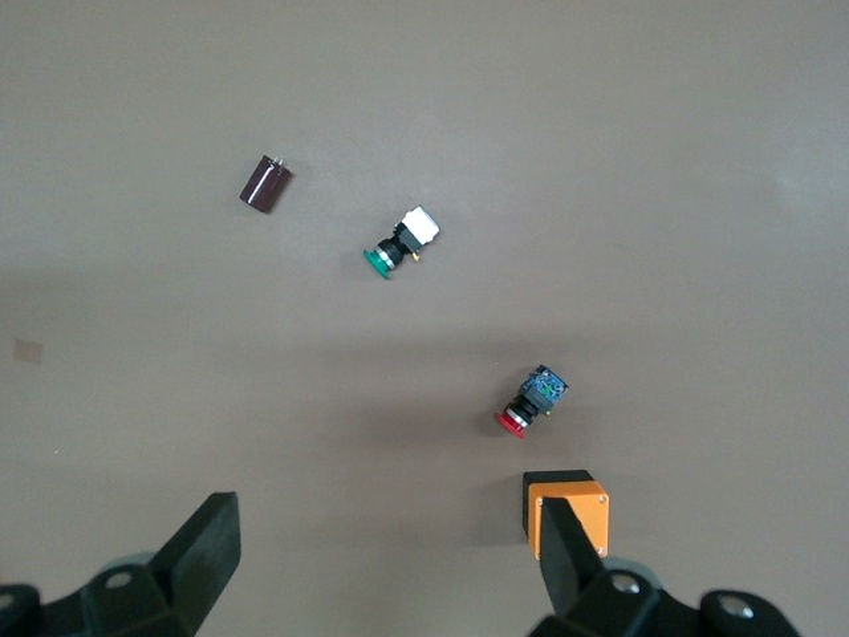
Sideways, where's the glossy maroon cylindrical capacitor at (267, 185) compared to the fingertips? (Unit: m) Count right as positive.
-0.147
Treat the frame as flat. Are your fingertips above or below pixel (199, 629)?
above
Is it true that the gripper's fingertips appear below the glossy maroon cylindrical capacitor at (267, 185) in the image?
yes
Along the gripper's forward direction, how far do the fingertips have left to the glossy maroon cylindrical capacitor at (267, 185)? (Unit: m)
0.372
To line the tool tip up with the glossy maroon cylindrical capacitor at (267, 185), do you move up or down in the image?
up
